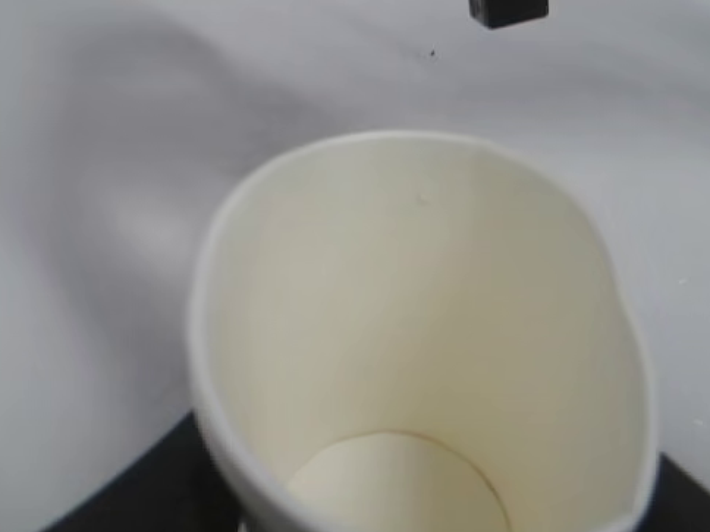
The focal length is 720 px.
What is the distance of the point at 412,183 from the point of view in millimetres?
123

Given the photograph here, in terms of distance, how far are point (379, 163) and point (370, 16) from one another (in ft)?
0.955

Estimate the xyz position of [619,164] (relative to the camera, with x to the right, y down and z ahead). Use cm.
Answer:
(11.2, -4.3, 29.9)

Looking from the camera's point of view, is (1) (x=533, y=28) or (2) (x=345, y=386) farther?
(1) (x=533, y=28)

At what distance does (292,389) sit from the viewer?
13.9 cm

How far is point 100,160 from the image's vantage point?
285 millimetres

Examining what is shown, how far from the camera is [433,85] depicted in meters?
0.337

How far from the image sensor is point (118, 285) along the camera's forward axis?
239 mm

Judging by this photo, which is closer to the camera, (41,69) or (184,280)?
(184,280)

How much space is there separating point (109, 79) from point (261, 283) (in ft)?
0.806

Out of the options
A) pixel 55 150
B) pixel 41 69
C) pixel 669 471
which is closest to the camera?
pixel 669 471

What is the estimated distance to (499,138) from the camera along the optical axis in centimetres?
30.9

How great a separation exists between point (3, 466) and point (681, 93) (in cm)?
32.1

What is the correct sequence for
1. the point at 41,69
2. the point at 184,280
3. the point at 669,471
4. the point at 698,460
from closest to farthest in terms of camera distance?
1. the point at 669,471
2. the point at 698,460
3. the point at 184,280
4. the point at 41,69

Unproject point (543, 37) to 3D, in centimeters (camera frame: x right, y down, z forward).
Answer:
(10.1, -12.3, 37.9)

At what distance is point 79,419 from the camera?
20.3 cm

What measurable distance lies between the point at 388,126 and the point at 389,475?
187 millimetres

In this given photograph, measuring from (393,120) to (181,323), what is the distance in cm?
13.8

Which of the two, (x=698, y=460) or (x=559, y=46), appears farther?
(x=559, y=46)

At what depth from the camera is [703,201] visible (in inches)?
11.14

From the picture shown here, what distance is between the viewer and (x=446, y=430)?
0.157 m

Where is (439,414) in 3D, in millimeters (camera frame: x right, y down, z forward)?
(18, 32, 156)
